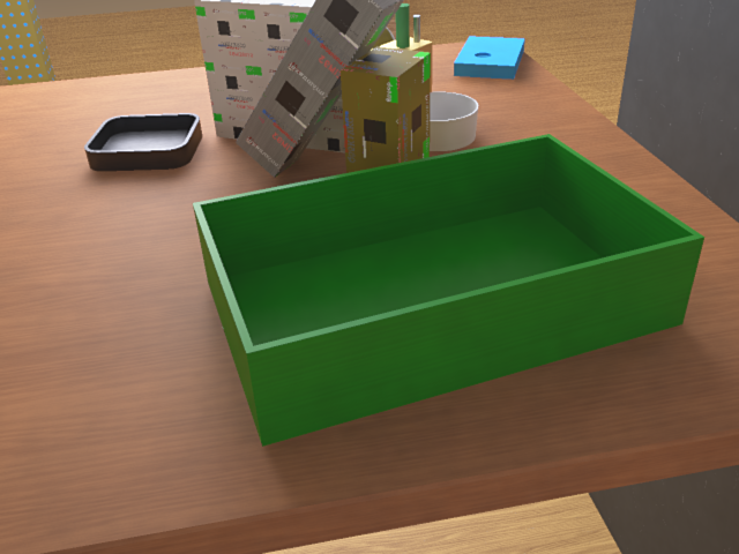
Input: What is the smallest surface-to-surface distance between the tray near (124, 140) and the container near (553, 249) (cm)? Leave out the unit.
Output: 20.9
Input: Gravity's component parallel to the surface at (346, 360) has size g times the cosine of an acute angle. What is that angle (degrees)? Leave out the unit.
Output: 0
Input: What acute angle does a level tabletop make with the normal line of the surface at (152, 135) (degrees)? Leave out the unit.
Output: 88
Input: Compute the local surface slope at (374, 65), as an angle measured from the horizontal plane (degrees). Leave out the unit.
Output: 0
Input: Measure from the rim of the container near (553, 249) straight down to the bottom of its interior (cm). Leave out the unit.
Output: 6.2
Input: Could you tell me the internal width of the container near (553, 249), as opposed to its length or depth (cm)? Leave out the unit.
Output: 16.3
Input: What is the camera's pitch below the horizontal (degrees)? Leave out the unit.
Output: 34
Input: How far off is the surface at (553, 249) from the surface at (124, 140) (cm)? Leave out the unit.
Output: 45.9
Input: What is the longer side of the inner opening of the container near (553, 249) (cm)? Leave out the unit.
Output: 27.0
